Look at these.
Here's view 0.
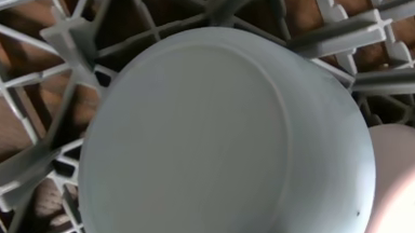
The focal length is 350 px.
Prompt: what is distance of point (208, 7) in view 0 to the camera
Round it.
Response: Roughly 19 centimeters.

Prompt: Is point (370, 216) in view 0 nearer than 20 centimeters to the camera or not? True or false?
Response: true

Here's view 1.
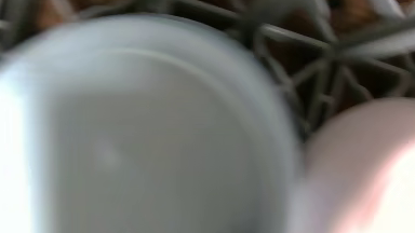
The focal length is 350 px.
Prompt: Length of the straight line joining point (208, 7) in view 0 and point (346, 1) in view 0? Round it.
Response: My estimate is 10 centimeters.

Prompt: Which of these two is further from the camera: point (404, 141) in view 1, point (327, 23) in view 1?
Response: Point (327, 23) in view 1, I'd say.

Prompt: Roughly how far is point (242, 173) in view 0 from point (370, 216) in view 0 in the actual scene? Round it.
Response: approx 8 centimeters

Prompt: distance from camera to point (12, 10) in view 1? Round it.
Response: The camera is 17 centimeters from point (12, 10) in view 1.

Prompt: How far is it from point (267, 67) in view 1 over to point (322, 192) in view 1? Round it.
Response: approx 9 centimeters

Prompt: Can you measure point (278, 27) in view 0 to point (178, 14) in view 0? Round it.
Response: My estimate is 6 centimeters.

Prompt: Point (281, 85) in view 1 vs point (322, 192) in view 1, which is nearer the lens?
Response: Point (322, 192) in view 1.

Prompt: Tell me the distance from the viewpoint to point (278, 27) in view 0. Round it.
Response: 21 centimeters.

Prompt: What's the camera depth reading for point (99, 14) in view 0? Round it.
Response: Point (99, 14) in view 0 sits about 19 centimeters away.

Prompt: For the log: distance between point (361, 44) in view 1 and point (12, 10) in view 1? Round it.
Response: Looks like 16 centimeters.

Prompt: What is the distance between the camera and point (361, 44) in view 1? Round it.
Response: Roughly 16 centimeters from the viewpoint.

